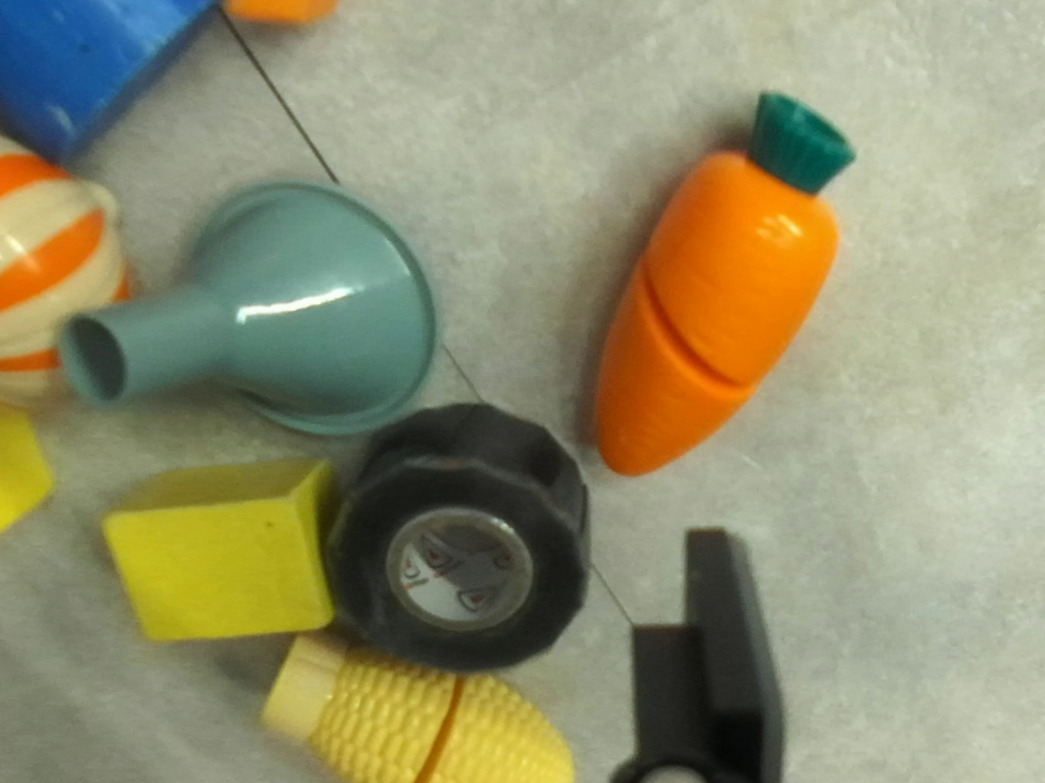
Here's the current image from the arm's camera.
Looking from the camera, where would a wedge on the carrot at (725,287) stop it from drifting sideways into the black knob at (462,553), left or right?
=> Left.
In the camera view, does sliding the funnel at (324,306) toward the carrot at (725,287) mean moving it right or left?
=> Right.
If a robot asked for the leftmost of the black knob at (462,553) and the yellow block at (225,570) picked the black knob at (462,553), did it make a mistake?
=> Yes.
